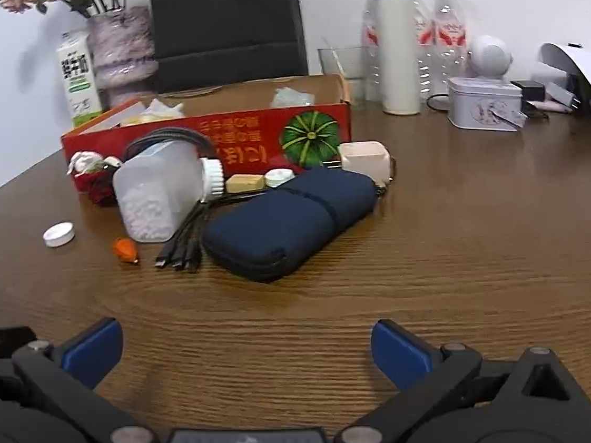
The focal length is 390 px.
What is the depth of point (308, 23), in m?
0.638
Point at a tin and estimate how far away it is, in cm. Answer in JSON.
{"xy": [485, 102], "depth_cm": 43.8}
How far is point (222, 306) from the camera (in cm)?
22.4
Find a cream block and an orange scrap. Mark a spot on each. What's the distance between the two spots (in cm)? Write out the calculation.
Cream block: at (364, 160), depth ≈ 32.2 cm
Orange scrap: at (125, 250), depth ≈ 27.7 cm
Difference in the image plane ≈ 20.2 cm
Depth difference = 32.2 - 27.7 = 4.5 cm
Distance = √(difference in the image plane² + depth difference²) = √(20.2² + 4.5²) = 20.7 cm
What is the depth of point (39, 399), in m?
0.068
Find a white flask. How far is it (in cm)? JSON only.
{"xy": [398, 55], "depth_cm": 50.9}
